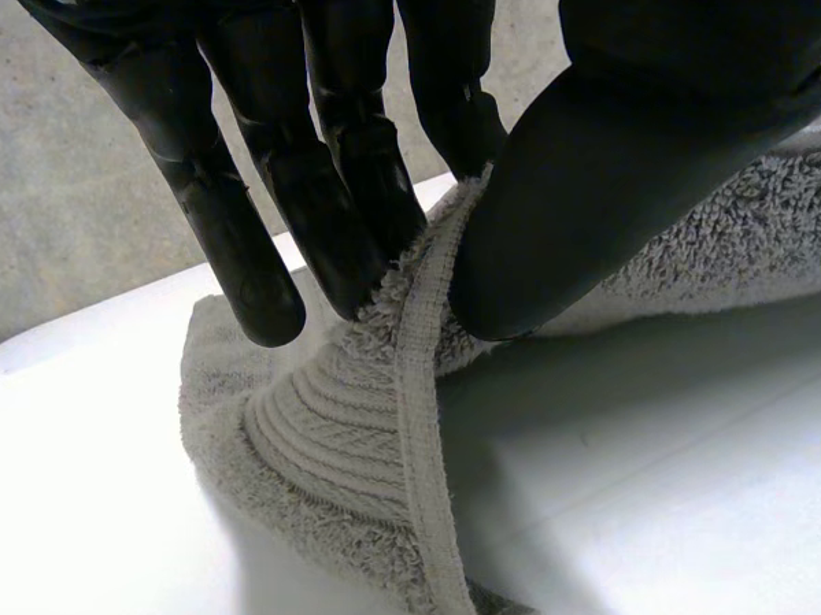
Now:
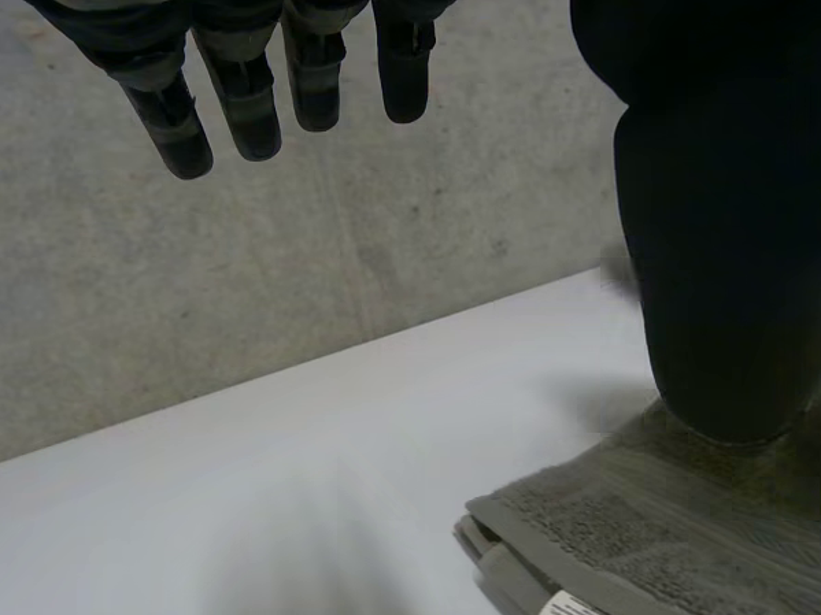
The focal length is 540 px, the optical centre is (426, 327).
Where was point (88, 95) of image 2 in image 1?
out of view
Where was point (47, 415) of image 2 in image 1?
[140, 254]
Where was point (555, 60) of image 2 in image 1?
out of view
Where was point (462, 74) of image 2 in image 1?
out of view
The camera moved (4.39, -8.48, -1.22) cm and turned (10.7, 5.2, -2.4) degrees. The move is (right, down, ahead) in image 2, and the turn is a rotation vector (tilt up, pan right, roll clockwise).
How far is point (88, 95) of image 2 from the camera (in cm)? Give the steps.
Match in image 1: out of view, so can't triangulate
Estimated depth: about 54.0 cm
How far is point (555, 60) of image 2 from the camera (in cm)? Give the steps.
Match in image 1: out of view, so can't triangulate
Estimated depth: about 73.2 cm
